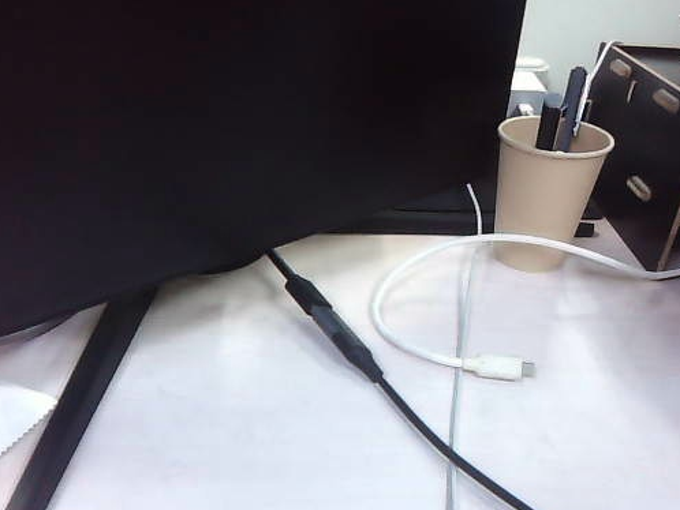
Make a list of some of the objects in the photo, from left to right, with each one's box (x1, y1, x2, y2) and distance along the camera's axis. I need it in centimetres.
1. beige paper cup: [494, 116, 614, 271]; 40.8 cm
2. black pen: [535, 94, 563, 151]; 36.0 cm
3. black pen: [554, 67, 587, 151]; 42.6 cm

